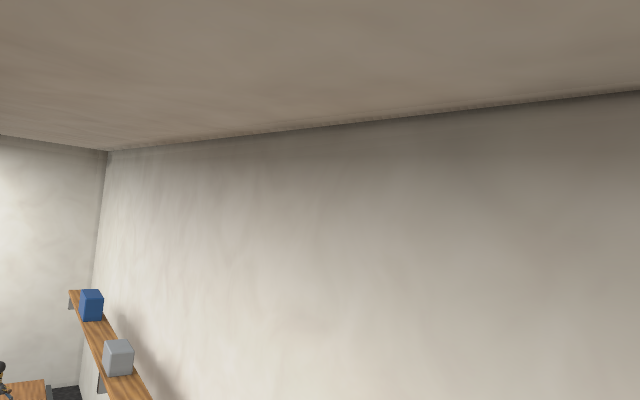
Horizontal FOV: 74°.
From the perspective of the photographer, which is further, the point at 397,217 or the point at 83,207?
the point at 83,207

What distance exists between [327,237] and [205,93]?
2.151ft

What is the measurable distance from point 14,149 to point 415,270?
5464 mm

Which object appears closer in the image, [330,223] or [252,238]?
[330,223]

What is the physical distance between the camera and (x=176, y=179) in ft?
10.158

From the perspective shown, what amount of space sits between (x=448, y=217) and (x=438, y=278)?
16.8 cm

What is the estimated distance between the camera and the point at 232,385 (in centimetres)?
205.3

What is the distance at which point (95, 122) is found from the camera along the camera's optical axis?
250.6 centimetres

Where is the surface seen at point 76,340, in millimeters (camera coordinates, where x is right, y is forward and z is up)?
(-3173, 5510, -1831)

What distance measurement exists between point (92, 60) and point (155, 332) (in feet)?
8.198

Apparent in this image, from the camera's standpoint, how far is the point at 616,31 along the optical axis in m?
0.598

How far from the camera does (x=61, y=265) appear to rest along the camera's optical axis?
5349 millimetres

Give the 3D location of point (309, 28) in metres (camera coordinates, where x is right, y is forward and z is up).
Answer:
(-0.018, 0.724, 0.294)

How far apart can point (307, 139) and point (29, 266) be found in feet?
16.387

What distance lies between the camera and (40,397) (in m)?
3.544

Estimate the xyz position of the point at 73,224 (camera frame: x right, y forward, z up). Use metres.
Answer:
(-3.144, 5.393, -0.312)

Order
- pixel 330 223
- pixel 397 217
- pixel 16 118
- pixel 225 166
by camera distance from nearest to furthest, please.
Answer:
pixel 397 217
pixel 330 223
pixel 225 166
pixel 16 118

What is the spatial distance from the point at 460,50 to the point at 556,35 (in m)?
0.151

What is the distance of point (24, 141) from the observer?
198.19 inches

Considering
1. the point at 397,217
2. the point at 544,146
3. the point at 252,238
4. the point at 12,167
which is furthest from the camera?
the point at 12,167

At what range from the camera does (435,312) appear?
3.754 ft

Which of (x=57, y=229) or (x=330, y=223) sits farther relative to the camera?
(x=57, y=229)

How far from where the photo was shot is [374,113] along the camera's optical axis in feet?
4.322
